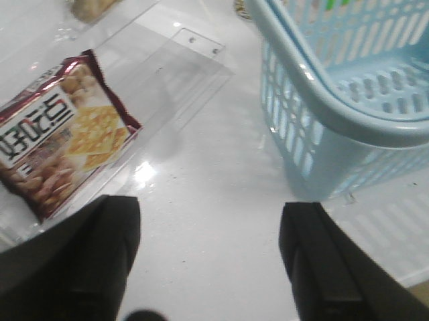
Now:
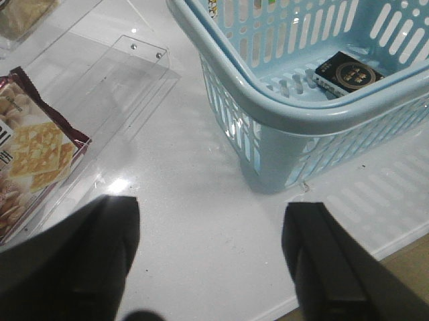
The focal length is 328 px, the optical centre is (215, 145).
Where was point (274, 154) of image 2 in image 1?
[329, 161]
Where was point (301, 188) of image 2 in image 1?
[345, 199]
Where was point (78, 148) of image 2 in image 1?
[131, 134]
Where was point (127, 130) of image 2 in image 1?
[177, 122]
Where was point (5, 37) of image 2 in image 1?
[79, 19]
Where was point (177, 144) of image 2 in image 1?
[224, 141]
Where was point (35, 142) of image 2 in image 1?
[94, 124]
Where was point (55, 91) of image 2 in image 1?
[112, 77]
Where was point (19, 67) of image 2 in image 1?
[90, 50]
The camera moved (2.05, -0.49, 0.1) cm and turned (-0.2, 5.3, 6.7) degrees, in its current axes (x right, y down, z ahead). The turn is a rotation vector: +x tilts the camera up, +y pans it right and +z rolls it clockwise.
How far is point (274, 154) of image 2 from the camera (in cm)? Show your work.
Match in image 1: (329, 161)
Lens distortion: small
Without the rotation = (329, 161) rotated by (0.2, -5.3, -6.7) degrees = (297, 148)
Shift in x = 297 - 274 = 23 px
Pixels from centre = 297 - 215 = 82 px
Depth = (focal length × move right - pixels from centre × move ahead) / shift = (328 × 2.05 - 82 × 0.1) / 23 = (672.4 - 8.2) / 23 = 664.2 / 23 = 28.9 cm
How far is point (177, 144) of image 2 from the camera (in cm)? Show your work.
Match in image 1: (224, 141)
Lens distortion: small
Without the rotation = (224, 141) rotated by (0.2, -5.3, -6.7) degrees = (193, 141)
Shift in x = 193 - 177 = 16 px
Pixels from centre = 193 - 215 = -22 px
Depth = (focal length × move right - pixels from centre × move ahead) / shift = (328 × 2.05 - (-22) × 0.1) / 16 = (672.4 - (-2.2)) / 16 = 674.6 / 16 = 42.2 cm
